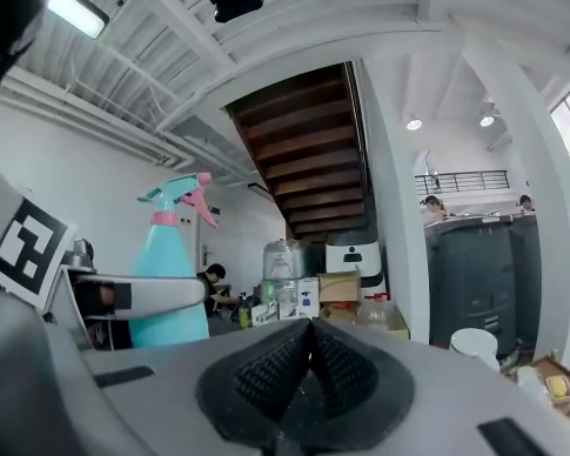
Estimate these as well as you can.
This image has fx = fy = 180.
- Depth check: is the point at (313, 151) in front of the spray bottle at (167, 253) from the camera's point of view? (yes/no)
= no
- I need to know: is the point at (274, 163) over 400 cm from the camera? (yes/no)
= no
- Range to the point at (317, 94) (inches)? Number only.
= 58
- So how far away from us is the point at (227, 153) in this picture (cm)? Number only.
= 274
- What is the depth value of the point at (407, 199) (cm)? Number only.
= 76
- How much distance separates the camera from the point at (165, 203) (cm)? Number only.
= 19
